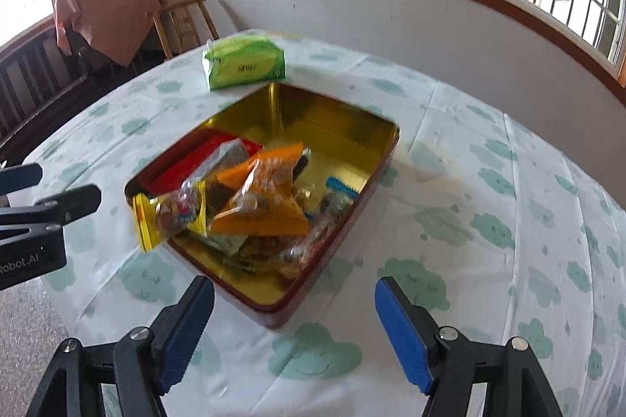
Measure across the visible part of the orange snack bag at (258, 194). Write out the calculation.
Physical size ≈ 5.7 cm
Opposite edges: (257, 153), (259, 235)
Size in pixels = √((259 - 257)² + (235 - 153)²) = 82 px
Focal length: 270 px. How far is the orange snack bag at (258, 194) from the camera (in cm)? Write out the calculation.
Depth = focal length · physical size / size in pixels = 270 · 5.7 / 82 = 18.8 cm
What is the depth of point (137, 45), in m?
1.604
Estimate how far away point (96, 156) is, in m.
0.308
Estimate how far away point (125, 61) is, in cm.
161.5
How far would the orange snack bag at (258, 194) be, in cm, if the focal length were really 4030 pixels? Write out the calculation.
Depth = focal length · physical size / size in pixels = 4030 · 5.7 / 82 = 280.1 cm
